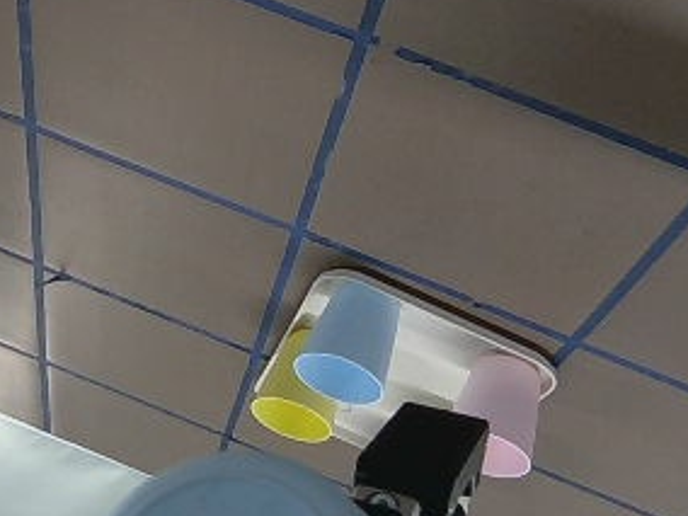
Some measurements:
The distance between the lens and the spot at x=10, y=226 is 107.3 cm.
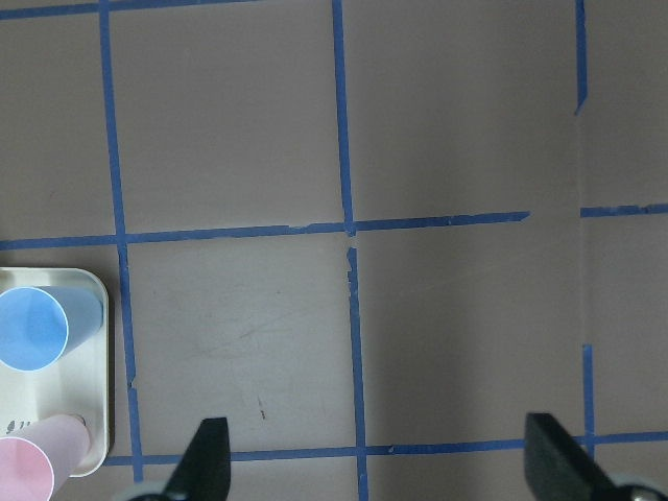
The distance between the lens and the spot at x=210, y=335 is 51.5 cm.
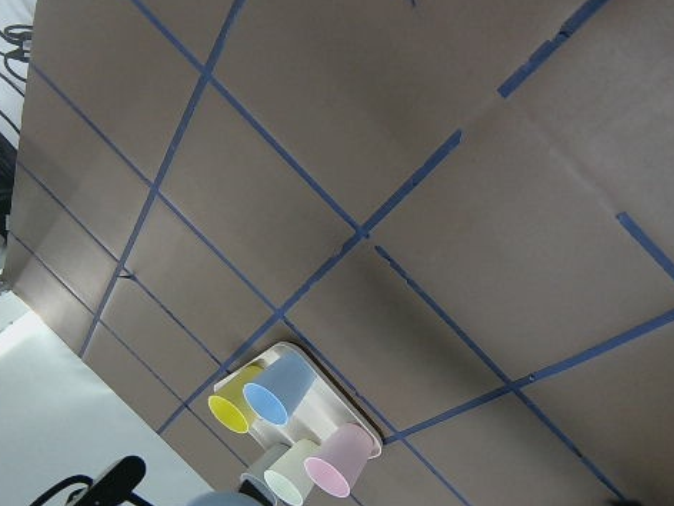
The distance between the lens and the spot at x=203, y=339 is 108.8 cm.
